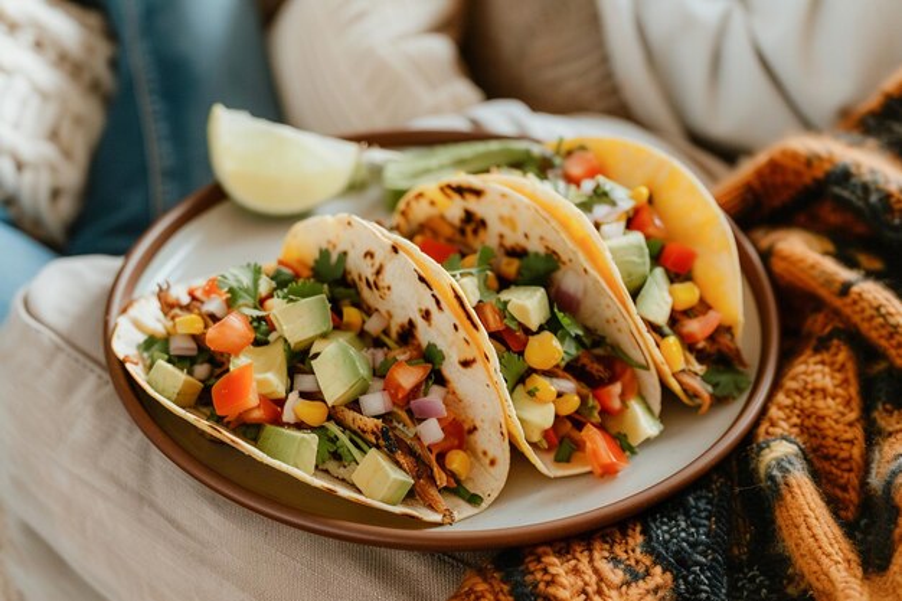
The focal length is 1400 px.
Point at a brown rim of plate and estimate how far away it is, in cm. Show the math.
Pixel: (427, 535)
Opposite edges: (110, 362), (744, 437)
Size in the image = sqrt((744 - 110)^2 + (437 - 362)^2) = 638 px
Real size: about 20.8 cm
Distance from the camera = focal length * real size / size in the image = 1400 * 20.8 / 638 = 45.6 cm
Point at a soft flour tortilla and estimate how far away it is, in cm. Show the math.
Pixel: (407, 319)
Opposite edges: (139, 299), (502, 411)
Size in the image = sqrt((502 - 139)^2 + (411 - 299)^2) = 380 px
Real size: about 12.5 cm
Distance from the camera = focal length * real size / size in the image = 1400 * 12.5 / 380 = 46.1 cm
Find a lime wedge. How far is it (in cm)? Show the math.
Pixel: (277, 163)
Opposite edges: (208, 143), (349, 182)
Size in the image = sqrt((349 - 208)^2 + (182 - 143)^2) = 146 px
Real size: about 5.9 cm
Distance from the camera = focal length * real size / size in the image = 1400 * 5.9 / 146 = 56.6 cm
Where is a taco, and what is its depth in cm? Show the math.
Pixel: (332, 371)
Opposite edges: (139, 299), (507, 443)
Size in the image = sqrt((507 - 139)^2 + (443 - 299)^2) = 395 px
Real size: about 13.1 cm
Distance from the camera = focal length * real size / size in the image = 1400 * 13.1 / 395 = 46.4 cm
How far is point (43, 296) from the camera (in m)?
0.545
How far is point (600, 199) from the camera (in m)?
0.509
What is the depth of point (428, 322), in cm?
45.9
